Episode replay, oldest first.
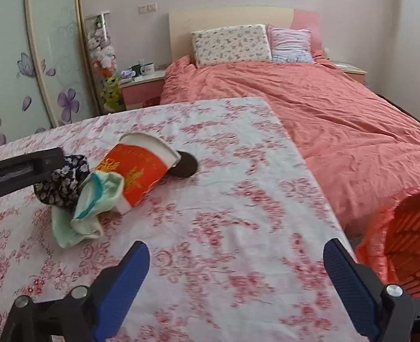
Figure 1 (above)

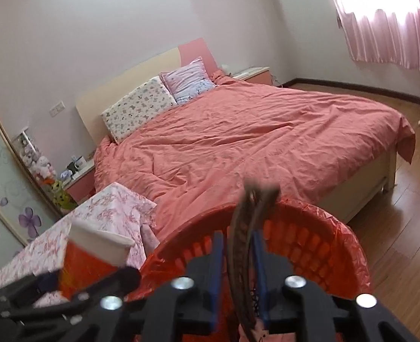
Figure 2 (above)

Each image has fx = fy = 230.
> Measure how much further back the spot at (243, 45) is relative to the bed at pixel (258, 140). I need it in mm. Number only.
1525
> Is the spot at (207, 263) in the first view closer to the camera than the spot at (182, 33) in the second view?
Yes
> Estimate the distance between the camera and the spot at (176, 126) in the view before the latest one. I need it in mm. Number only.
380
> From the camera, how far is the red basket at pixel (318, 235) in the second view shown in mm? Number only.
255
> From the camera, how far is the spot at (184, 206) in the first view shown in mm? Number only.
231
